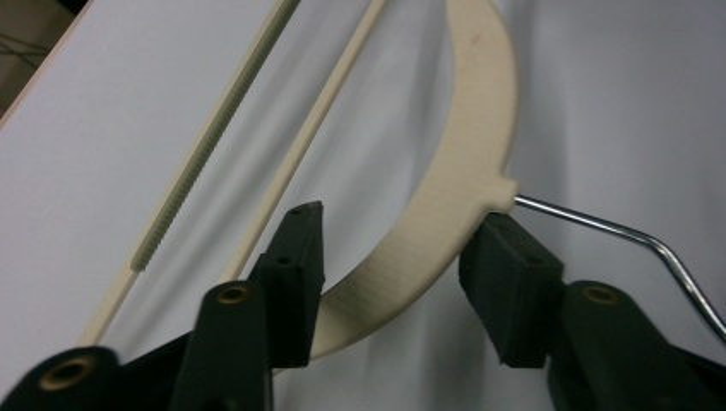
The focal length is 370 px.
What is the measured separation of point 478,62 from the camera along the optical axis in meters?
0.097

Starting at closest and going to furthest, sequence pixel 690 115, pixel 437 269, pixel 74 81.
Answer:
pixel 437 269, pixel 690 115, pixel 74 81

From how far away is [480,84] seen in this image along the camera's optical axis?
0.313 ft

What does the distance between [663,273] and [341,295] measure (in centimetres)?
8.8

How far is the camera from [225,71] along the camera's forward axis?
0.226 m

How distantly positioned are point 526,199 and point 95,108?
0.300m

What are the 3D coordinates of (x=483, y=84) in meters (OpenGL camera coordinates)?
(0.031, 0.031, -0.095)

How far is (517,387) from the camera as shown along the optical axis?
0.100m

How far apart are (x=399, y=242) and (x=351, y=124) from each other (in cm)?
8.8

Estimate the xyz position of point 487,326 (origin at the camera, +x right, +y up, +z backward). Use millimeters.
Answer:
(28, -28, -84)

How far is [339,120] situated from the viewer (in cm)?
17.0

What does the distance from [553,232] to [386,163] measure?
0.216ft

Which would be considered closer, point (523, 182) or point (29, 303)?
point (523, 182)

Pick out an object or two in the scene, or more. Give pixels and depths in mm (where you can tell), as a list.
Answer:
- metal hook (617, 230): 109 mm
- hanger (466, 146)

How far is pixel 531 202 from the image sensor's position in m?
0.122

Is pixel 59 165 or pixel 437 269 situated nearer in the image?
pixel 437 269

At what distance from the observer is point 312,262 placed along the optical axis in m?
0.085

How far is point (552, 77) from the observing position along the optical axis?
14.0 cm
